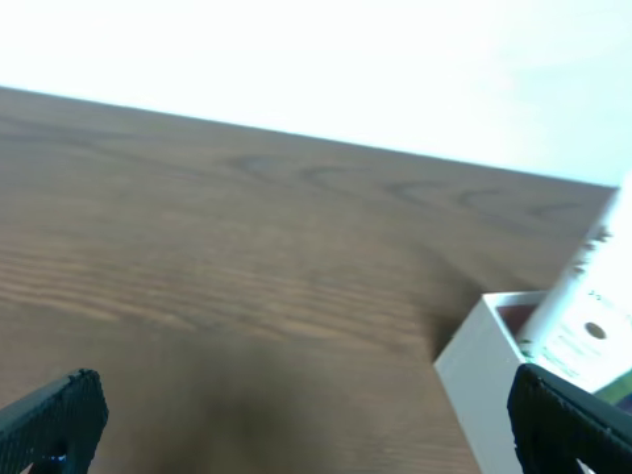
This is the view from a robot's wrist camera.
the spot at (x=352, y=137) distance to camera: 61 centimetres
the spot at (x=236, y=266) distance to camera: 40 centimetres
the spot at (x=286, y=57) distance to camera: 54 centimetres
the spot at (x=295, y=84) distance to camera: 56 centimetres
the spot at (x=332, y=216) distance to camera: 49 centimetres
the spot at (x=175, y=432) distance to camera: 28 centimetres
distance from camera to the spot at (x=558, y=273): 49 centimetres
